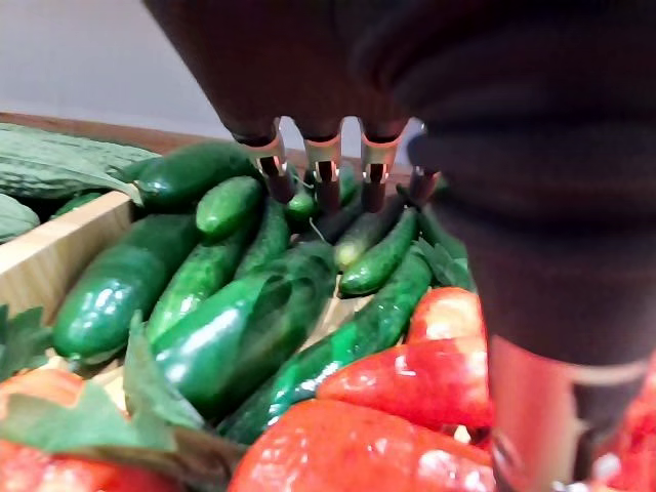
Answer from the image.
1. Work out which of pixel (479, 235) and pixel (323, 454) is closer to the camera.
Pixel (479, 235) is in front.
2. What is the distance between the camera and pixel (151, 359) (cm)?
I'd estimate 13 cm.
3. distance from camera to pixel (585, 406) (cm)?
Maybe 6 cm.
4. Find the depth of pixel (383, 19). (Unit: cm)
The depth is 5 cm.
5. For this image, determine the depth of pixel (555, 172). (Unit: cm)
5 cm, roughly.
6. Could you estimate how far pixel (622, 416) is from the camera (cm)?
The depth is 6 cm.
